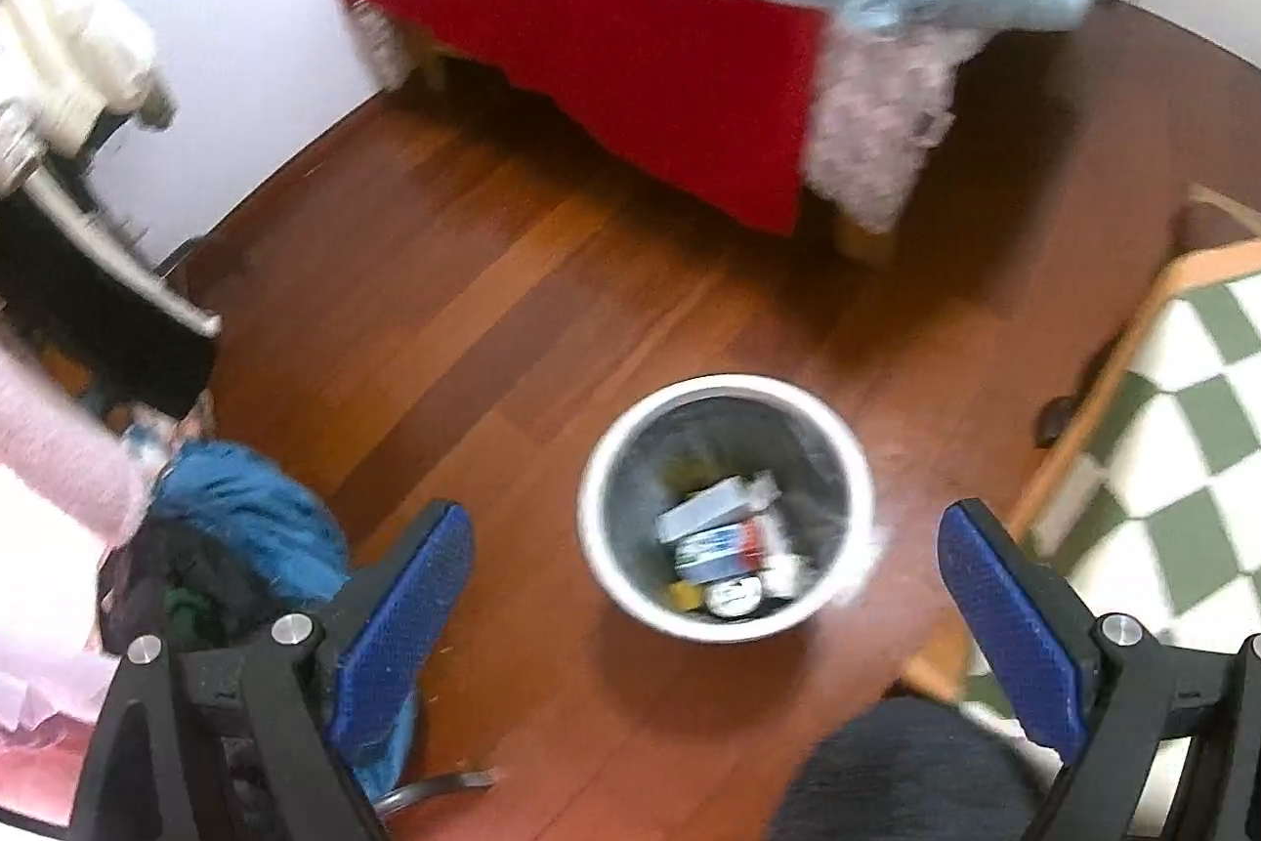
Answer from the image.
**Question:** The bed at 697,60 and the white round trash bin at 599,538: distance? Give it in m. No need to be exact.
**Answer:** 0.66m

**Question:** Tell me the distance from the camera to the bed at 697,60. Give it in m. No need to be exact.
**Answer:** 0.80m

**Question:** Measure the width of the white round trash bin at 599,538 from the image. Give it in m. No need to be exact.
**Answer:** 0.25m

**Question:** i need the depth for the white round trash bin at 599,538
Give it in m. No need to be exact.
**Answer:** 0.47m

